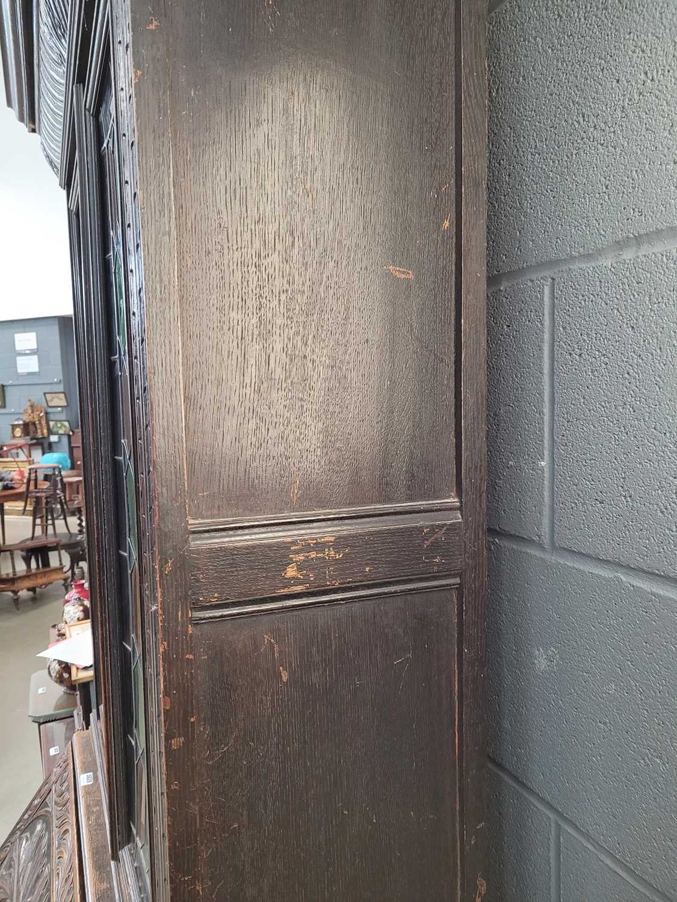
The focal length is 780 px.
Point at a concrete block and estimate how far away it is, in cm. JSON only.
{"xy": [516, 409], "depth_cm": 66.0}
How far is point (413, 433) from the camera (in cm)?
60.7
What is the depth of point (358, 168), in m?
0.575
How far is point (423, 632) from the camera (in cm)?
61.5
